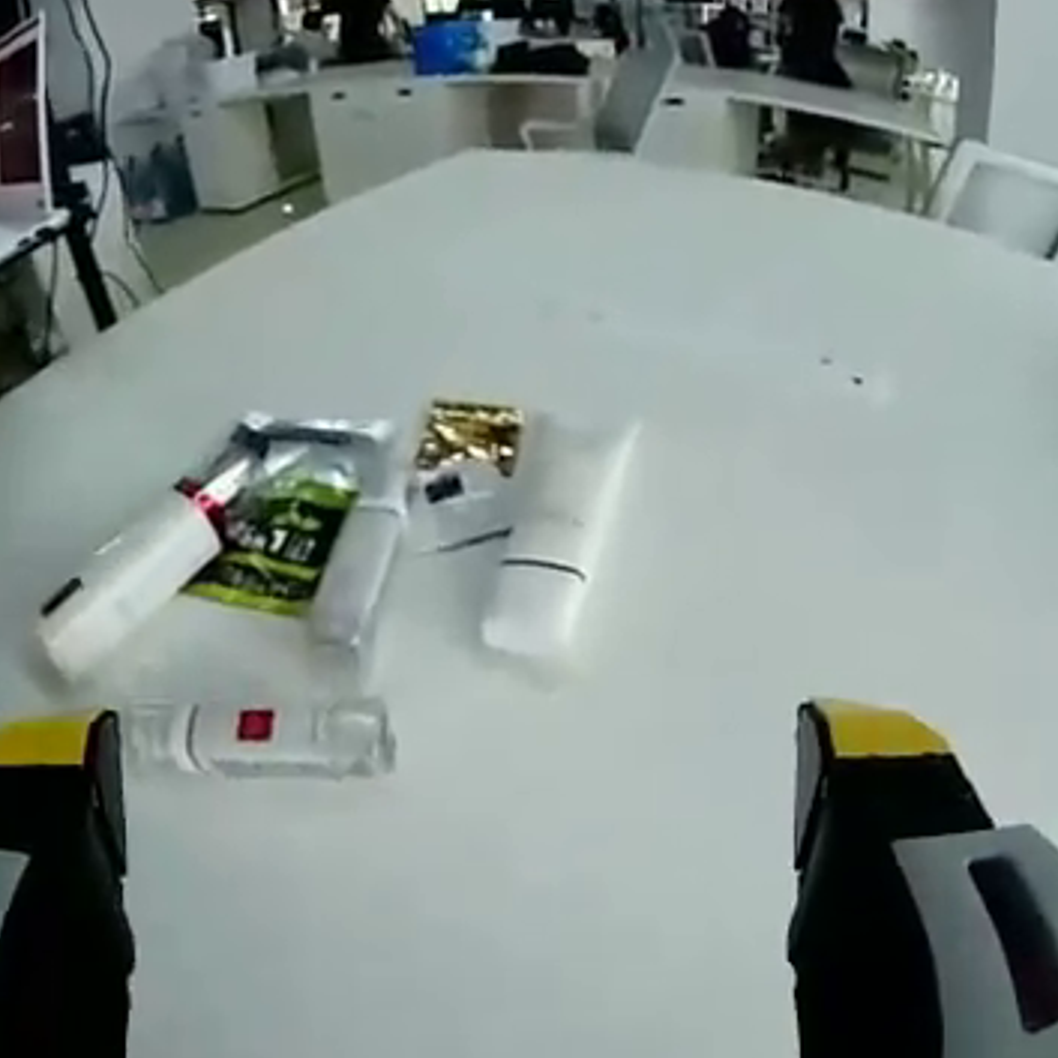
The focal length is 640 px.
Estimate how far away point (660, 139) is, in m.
2.018
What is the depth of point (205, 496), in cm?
33.6
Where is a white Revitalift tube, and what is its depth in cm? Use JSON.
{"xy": [573, 466], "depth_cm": 36.0}
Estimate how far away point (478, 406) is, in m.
0.437
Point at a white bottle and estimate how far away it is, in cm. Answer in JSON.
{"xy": [307, 741], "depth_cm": 22.3}
